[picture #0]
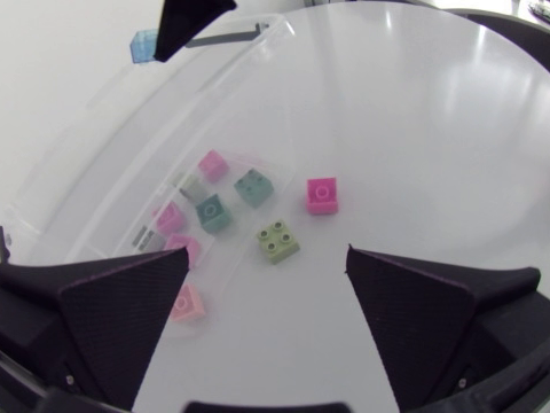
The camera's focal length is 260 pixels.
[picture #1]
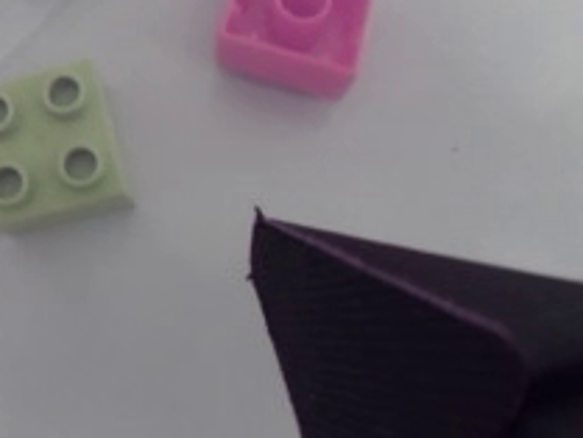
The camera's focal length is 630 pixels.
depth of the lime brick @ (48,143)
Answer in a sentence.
The lime brick @ (48,143) lies at roughly 12.5 centimeters from the camera.
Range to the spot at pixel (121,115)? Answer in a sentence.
The spot at pixel (121,115) has a depth from the camera of 14.6 centimeters.
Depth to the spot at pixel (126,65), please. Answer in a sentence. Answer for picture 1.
The camera sees the spot at pixel (126,65) at a depth of 14.8 centimeters.
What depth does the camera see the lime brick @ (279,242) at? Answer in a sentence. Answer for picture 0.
The lime brick @ (279,242) has a depth from the camera of 24.6 centimeters.
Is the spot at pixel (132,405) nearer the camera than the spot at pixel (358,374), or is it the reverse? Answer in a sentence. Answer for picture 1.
Depth-wise, of the spot at pixel (132,405) and the spot at pixel (358,374), the nearer is the spot at pixel (358,374).
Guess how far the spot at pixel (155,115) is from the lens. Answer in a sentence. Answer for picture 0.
The spot at pixel (155,115) has a depth from the camera of 48.3 centimeters.
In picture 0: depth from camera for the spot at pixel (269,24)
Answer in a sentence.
The spot at pixel (269,24) is at a depth of 17.4 centimeters.
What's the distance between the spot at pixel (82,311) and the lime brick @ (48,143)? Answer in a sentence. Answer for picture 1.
The straight-line distance between the spot at pixel (82,311) and the lime brick @ (48,143) is 4.1 centimeters.
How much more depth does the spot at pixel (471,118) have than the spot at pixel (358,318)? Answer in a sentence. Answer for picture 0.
The front-to-back separation from the spot at pixel (358,318) back to the spot at pixel (471,118) is 7.2 centimeters.
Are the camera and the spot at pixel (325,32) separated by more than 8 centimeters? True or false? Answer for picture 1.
true
